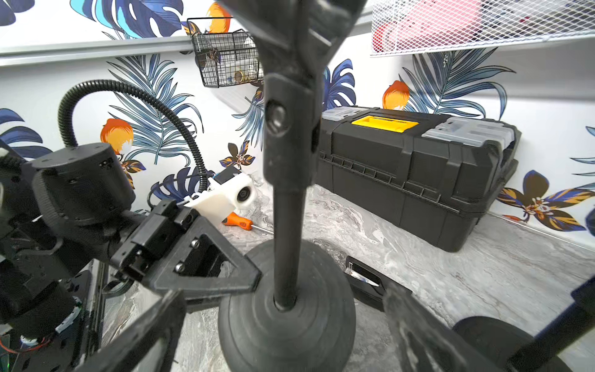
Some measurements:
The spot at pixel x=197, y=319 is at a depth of 0.33 m.
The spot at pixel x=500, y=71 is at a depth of 0.39 m.
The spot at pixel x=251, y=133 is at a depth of 0.79 m.
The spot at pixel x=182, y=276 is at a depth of 0.17 m.
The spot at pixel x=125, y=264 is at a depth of 0.16 m.
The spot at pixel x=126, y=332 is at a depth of 0.07 m.
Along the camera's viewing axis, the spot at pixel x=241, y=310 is 0.16 m out.
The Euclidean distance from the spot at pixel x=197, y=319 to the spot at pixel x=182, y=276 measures 0.22 m.
